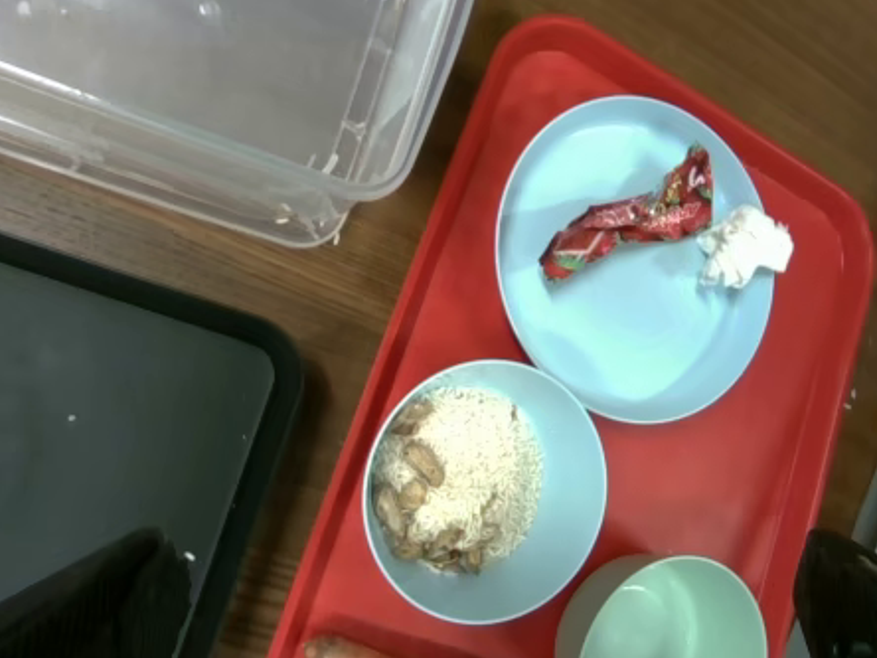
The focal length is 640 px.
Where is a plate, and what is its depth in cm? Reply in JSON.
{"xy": [644, 336], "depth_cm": 37.8}
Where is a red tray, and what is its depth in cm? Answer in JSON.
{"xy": [719, 473], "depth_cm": 39.8}
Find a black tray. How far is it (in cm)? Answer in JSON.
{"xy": [79, 400], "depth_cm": 27.1}
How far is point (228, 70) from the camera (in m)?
0.302
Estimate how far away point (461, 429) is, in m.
0.320
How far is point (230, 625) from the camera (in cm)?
29.2
